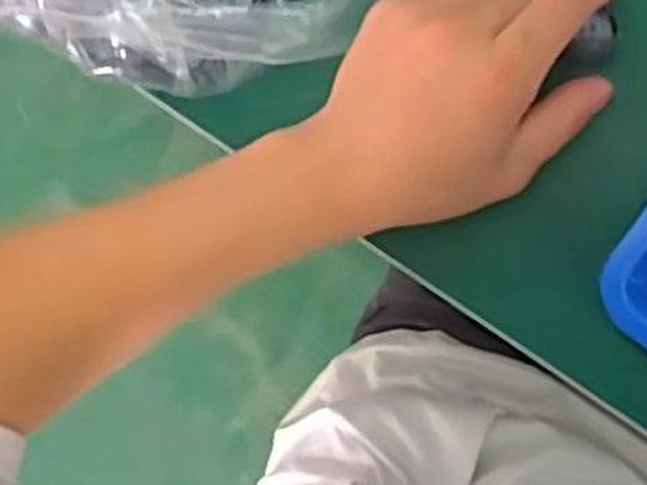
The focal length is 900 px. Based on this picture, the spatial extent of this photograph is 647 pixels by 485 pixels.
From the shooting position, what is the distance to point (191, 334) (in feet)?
3.72

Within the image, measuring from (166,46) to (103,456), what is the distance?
85.0 centimetres

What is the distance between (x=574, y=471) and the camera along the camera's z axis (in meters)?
0.47

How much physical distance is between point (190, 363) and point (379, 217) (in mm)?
818

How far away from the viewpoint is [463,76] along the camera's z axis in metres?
0.32

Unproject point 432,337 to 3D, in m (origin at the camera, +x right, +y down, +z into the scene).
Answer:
(0.063, 0.054, 0.519)

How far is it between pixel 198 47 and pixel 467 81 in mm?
124

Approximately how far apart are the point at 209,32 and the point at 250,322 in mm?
764

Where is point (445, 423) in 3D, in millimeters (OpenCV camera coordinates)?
(65, 96, 477)

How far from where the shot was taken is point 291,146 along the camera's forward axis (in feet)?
1.17

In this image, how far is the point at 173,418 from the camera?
1148mm

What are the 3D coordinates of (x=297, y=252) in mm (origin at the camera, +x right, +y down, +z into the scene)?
(-9, 4, 362)

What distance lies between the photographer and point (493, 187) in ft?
1.13

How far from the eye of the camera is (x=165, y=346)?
1132 mm

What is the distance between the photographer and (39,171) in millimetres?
1221

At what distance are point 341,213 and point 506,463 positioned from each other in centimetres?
18.6

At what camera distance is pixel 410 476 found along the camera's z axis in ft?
1.55
